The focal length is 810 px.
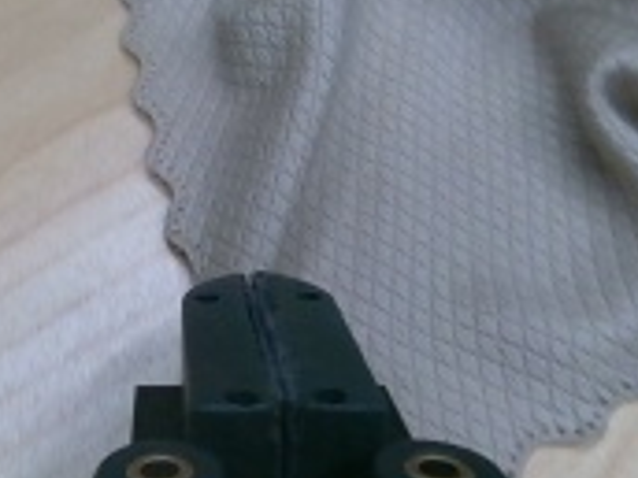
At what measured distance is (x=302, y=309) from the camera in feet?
0.299

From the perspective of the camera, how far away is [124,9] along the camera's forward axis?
0.149m

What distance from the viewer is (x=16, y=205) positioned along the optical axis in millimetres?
123

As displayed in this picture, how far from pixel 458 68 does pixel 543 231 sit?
0.035 m

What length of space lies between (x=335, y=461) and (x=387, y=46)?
8.3cm

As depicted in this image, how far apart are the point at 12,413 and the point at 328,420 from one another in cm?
5.3

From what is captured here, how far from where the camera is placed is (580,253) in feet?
0.376

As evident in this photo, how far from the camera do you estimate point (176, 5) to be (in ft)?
0.495

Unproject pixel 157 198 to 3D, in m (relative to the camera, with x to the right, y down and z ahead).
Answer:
(-0.026, -0.007, 0.128)

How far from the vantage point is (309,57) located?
13.2cm

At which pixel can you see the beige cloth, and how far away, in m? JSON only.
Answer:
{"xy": [532, 131], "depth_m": 0.127}

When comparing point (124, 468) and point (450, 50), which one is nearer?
point (124, 468)

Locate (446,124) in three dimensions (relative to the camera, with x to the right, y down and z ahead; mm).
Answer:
(18, -17, 126)

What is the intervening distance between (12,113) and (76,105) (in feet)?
0.036

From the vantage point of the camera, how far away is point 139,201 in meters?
0.127

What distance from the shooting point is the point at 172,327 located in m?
0.116
